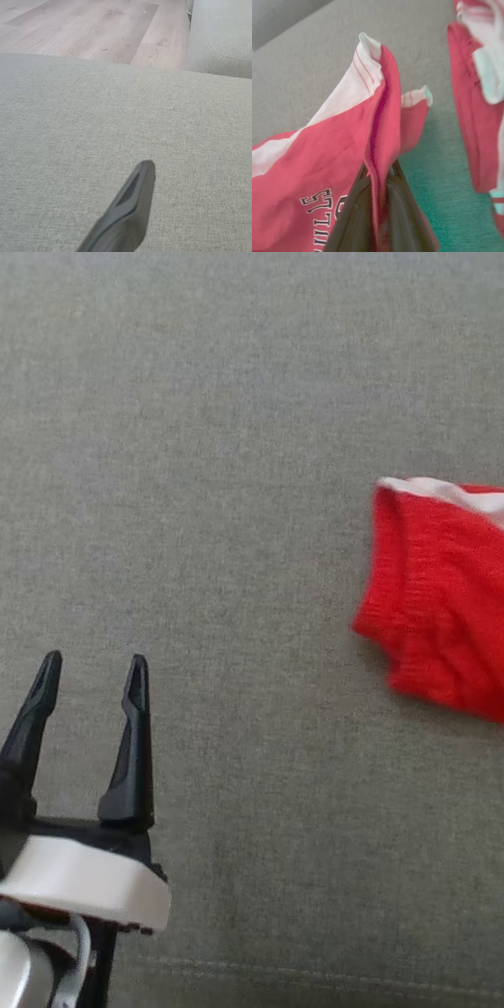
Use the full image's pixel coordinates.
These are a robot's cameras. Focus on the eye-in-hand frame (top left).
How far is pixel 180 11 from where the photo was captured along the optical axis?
2.16 metres

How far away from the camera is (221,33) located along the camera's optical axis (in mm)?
670

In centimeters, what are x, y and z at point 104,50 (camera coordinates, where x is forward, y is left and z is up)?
(145.8, 9.7, 37.9)

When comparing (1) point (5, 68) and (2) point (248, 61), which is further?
(2) point (248, 61)

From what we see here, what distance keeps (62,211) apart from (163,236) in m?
0.08

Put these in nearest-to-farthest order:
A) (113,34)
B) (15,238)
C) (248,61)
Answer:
(15,238) → (248,61) → (113,34)

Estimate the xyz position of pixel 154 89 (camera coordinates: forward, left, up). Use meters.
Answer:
(0.357, -0.037, 0.048)

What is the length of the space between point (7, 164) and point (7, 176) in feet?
0.04

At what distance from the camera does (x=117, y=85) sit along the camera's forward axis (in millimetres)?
367

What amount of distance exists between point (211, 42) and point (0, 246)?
2.007ft

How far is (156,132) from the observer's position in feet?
0.91

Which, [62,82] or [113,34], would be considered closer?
[62,82]

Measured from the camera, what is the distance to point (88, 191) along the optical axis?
0.22 metres

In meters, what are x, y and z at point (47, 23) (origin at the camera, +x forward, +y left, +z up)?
(1.745, 0.426, 0.583)

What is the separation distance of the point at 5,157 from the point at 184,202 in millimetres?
156

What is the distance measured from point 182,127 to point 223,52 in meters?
0.40

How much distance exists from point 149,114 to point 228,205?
0.463 ft

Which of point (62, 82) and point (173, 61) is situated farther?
point (173, 61)

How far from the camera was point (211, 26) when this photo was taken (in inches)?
28.79

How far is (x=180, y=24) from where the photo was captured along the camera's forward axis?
1.90 metres

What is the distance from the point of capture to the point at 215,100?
0.33 m

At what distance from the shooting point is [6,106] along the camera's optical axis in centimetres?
33.0

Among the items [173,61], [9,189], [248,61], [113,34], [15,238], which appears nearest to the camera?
[15,238]
